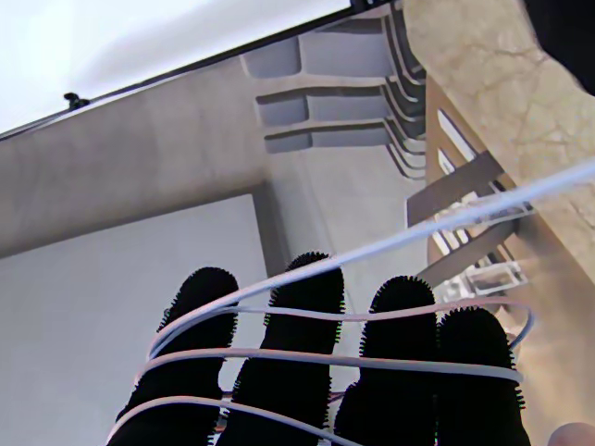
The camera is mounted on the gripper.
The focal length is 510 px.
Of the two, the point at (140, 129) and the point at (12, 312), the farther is the point at (140, 129).
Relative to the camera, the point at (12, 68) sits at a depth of 1.5 m.
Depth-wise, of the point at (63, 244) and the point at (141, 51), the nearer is the point at (63, 244).
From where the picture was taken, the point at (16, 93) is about 1.5 m away.
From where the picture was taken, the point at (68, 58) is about 1.5 m away.
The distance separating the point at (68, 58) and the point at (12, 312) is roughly 1.1 m.
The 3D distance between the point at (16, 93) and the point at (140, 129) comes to 0.9 m.
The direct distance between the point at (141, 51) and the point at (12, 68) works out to 0.4 m.
